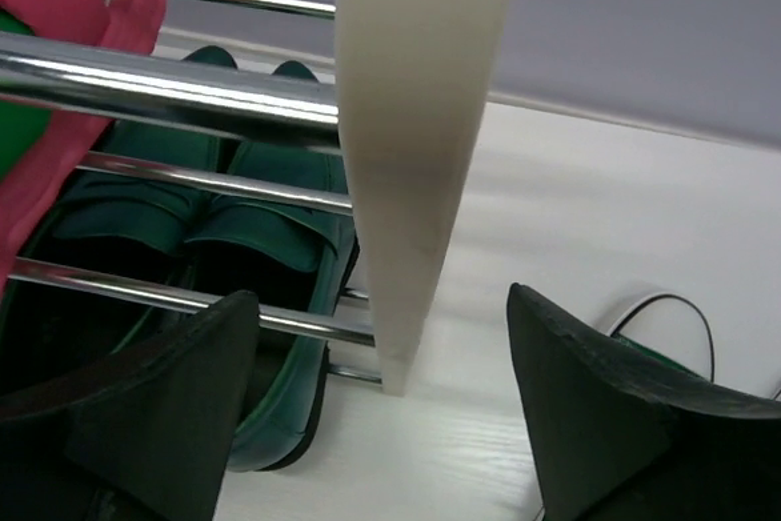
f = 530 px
1. If the camera moved only as far as the chrome rod at (x=188, y=95) is away, would it still fall short of the dark teal slip-on at (x=113, y=224)?
yes
2. Would the chrome rod at (x=188, y=95) lead if the chrome rod at (x=188, y=95) and the dark teal slip-on at (x=113, y=224) got reeled in toward the camera together?
yes
3. A graduated filter darkens the photo progressively toward its bottom edge. Which of the chrome rod at (x=188, y=95) or the dark teal slip-on at (x=113, y=224) gets darkened more?
the dark teal slip-on
